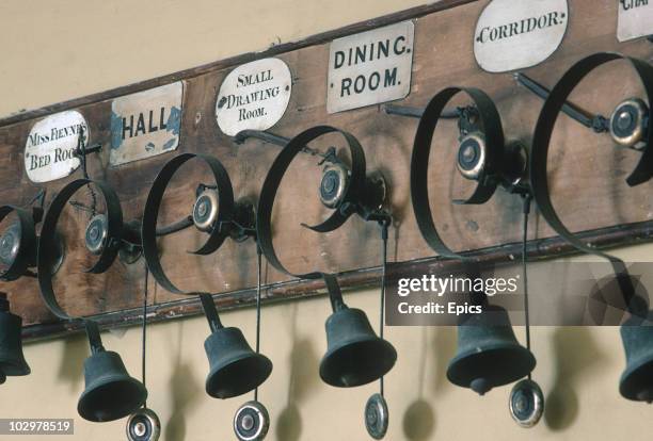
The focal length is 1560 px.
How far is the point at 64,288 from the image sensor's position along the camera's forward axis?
9.41 feet

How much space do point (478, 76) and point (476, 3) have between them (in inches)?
4.9

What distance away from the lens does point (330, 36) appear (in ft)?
8.71

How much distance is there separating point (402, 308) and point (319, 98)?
0.42 meters

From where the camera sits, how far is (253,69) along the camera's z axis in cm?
274

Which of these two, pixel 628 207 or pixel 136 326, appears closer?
pixel 628 207

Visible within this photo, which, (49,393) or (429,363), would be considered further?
(49,393)

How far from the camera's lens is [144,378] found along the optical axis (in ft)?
8.85

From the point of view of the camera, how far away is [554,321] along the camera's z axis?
228 centimetres

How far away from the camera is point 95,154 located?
293 centimetres

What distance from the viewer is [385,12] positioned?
2658mm

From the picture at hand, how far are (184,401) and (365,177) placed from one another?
0.53m

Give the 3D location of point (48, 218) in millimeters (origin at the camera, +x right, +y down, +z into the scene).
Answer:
(-486, -3, 2725)

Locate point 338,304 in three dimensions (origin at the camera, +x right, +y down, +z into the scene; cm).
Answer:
(2, 13, 236)

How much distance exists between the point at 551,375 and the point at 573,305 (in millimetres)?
107

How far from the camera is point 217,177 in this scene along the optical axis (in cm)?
255

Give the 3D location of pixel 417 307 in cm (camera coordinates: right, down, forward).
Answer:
(14, 14, 242)

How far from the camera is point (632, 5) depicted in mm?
2309

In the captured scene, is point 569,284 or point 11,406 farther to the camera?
point 11,406

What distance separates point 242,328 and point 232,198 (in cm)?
23

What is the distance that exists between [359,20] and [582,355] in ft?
2.53
